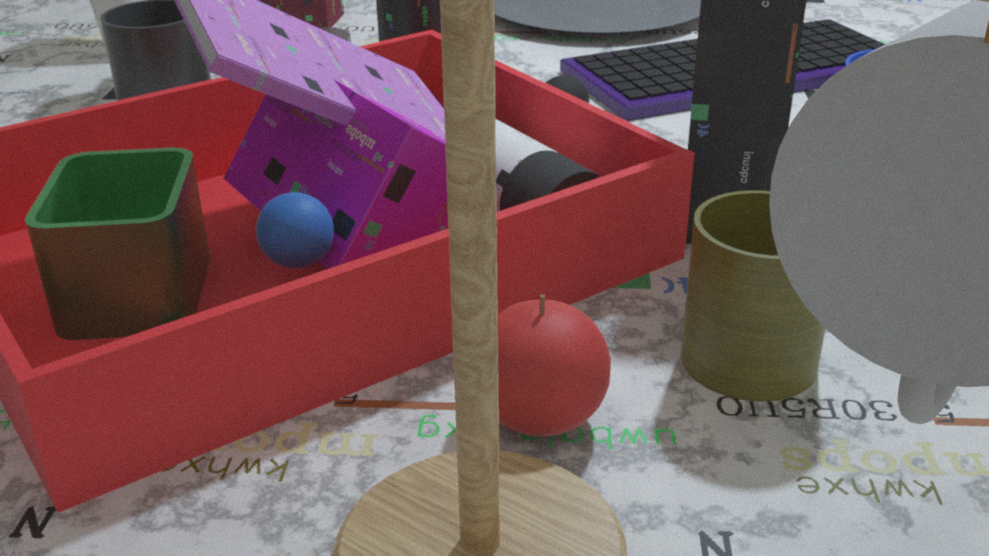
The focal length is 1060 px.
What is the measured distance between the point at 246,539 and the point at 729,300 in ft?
0.855

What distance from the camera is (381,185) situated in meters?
0.590

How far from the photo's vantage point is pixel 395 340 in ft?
1.876

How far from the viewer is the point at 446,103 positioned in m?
0.349

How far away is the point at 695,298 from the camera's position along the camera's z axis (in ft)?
1.829

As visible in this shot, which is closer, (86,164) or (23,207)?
(86,164)

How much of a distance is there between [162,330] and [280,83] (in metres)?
0.172

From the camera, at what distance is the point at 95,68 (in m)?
1.011

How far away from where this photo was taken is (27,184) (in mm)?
716

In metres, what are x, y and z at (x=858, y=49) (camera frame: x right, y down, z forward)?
(0.337, -0.213, 0.985)

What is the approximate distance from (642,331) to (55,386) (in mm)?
318

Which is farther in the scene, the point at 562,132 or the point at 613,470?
the point at 562,132

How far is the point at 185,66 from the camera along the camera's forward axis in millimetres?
884

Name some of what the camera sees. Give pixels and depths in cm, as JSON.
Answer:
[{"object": "box", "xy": [348, 172], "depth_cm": 61.4}]

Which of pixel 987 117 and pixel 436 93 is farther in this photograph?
pixel 436 93

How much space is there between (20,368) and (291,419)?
138 mm

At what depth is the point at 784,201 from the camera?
0.289 m

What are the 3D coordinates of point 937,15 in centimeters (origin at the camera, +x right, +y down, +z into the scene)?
(46.9, -27.8, 112.4)
